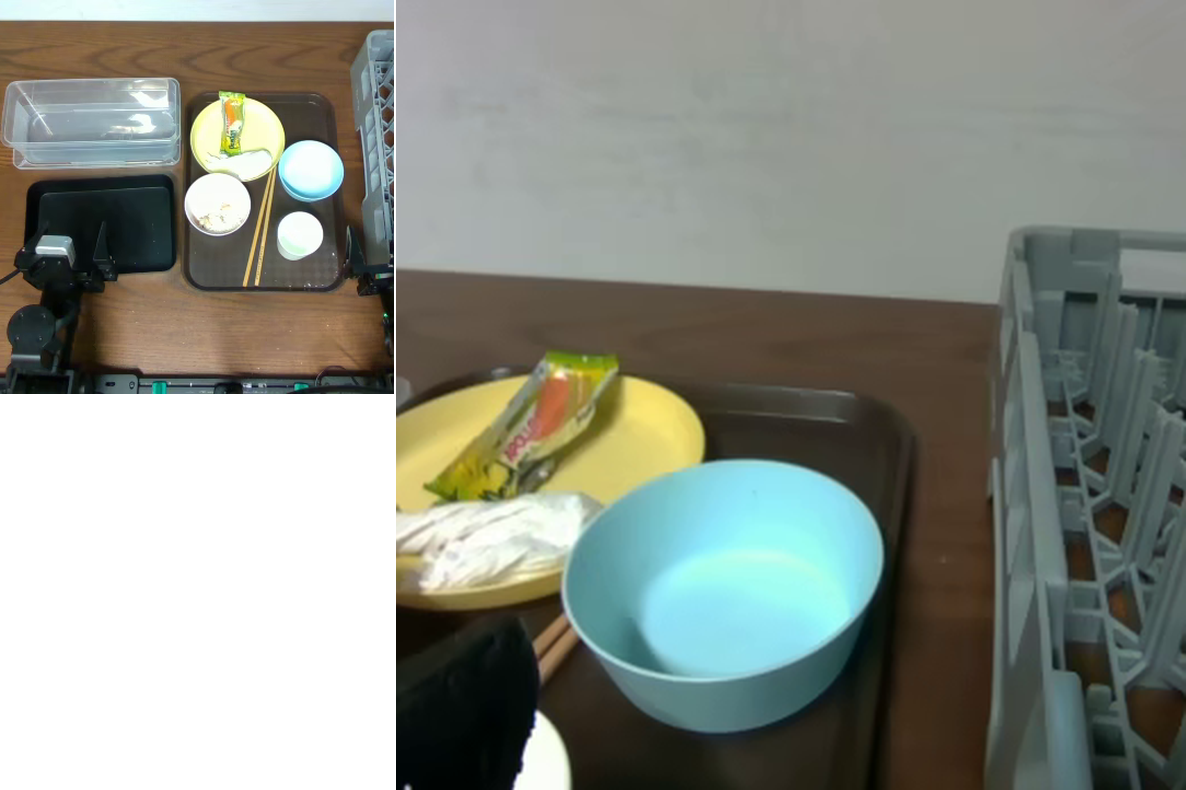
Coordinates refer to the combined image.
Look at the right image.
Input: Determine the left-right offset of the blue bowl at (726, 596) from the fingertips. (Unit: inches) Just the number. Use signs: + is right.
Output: -2.7
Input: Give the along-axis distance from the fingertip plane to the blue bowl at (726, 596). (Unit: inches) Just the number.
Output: 7.2
